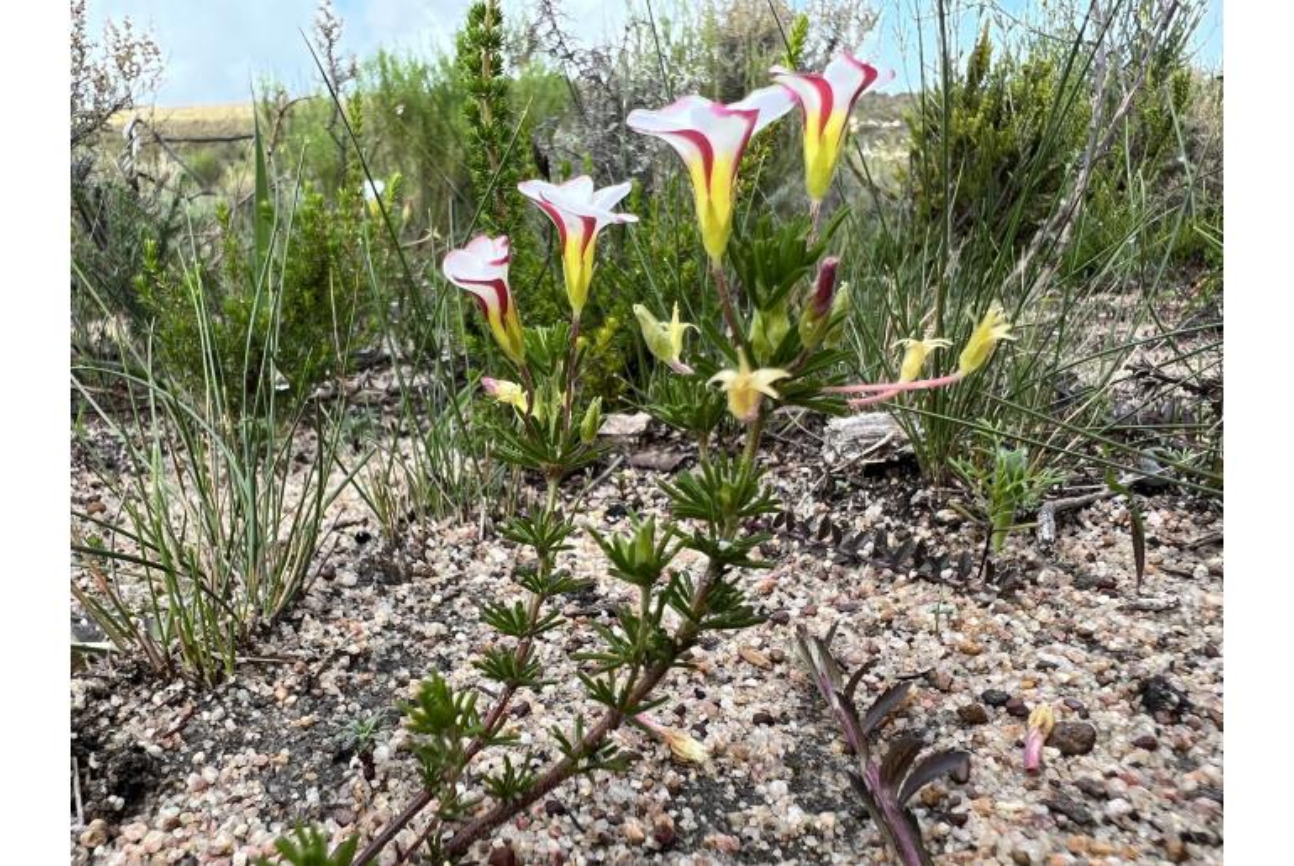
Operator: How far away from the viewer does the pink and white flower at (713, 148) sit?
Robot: 0.245 meters.
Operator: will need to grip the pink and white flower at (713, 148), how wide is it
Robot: 0.031 meters.
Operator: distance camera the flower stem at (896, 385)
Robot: 0.248 meters.
